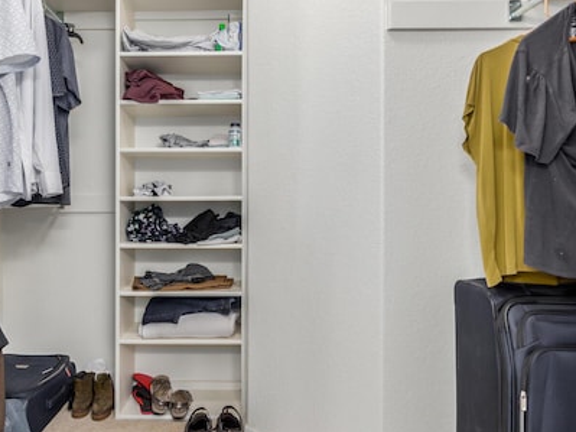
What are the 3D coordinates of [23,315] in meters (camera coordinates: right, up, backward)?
(-1.36, -0.51, -2.53)

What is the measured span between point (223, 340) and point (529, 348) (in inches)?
51.1

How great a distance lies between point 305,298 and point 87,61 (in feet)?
5.37

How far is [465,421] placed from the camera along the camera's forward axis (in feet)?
5.22

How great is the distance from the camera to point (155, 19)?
2.49 m

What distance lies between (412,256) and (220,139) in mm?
1103

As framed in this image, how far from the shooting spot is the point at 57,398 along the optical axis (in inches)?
87.5

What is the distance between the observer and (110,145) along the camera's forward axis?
2538mm

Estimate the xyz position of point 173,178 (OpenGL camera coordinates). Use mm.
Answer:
(-575, 189, -2524)

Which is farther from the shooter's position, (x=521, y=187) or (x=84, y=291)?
(x=84, y=291)

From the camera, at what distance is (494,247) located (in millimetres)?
1501

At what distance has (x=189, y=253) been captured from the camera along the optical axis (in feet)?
8.29

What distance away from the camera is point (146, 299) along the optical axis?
8.22 feet

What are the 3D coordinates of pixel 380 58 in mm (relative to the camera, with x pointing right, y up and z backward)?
(294, 511, -1691)

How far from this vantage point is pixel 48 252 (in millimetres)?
2526

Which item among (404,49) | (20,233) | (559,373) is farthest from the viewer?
(20,233)

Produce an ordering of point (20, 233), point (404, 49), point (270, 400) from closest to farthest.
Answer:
point (404, 49), point (270, 400), point (20, 233)

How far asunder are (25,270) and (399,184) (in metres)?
1.93

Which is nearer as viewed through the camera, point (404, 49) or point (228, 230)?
point (404, 49)

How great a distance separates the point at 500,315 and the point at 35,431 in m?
1.81

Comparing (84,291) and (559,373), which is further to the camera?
(84,291)

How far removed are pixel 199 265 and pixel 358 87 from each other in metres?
1.17

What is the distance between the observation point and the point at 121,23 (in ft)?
7.21
